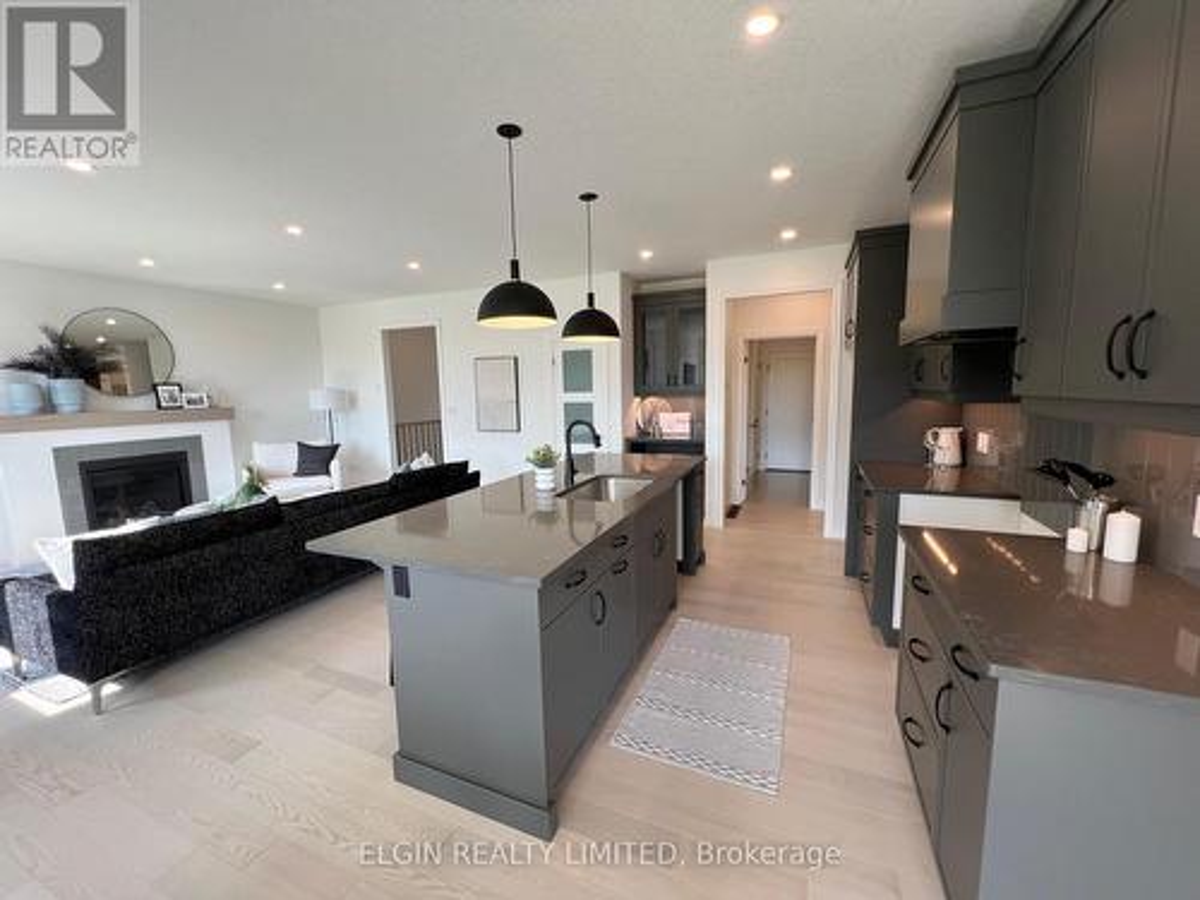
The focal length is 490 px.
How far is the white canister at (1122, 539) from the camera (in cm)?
154.6
